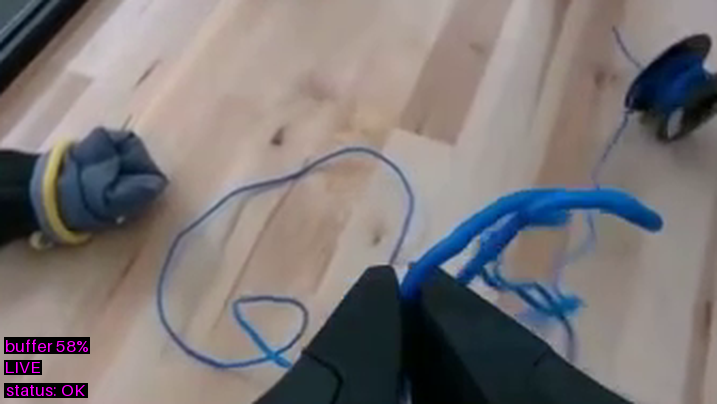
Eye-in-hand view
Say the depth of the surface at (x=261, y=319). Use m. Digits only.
0.399
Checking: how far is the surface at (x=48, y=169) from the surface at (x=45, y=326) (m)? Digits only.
0.090
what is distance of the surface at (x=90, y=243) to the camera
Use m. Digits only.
0.423
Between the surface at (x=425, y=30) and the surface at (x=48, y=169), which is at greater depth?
surface at (x=425, y=30)
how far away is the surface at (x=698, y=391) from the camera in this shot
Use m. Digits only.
0.385
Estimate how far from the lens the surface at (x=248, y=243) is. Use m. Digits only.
0.427
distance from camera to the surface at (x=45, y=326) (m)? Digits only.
0.392
